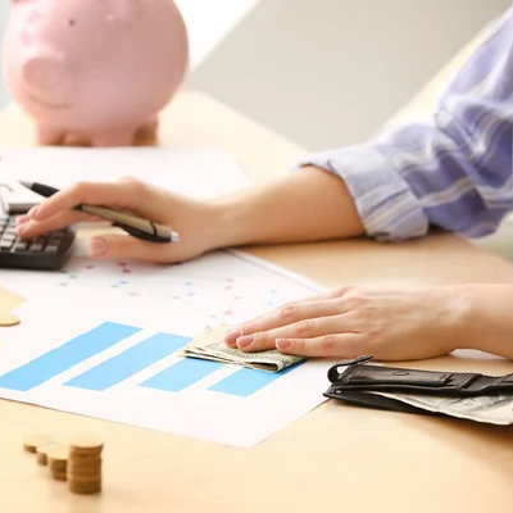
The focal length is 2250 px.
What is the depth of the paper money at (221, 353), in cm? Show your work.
Edges: (193, 339), (305, 359)
True size ≈ 8.9 cm
Apparent size = √((305 - 193)² + (359 - 339)²) = 114 px
Distance from the camera = focal length × true size / apparent size = 2250 × 8.9 / 114 = 175.7 cm
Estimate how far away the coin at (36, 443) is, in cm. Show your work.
Edges: (22, 444), (52, 440)
True size ≈ 2.2 cm
Apparent size = √((52 - 22)² + (444 - 440)²) = 30 px
Distance from the camera = focal length × true size / apparent size = 2250 × 2.2 / 30 = 165.0 cm
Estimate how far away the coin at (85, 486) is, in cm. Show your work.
Edges: (68, 487), (101, 487)
True size ≈ 2.3 cm
Apparent size = 101 - 68 = 33 px
Distance from the camera = focal length × true size / apparent size = 2250 × 2.3 / 33 = 156.8 cm
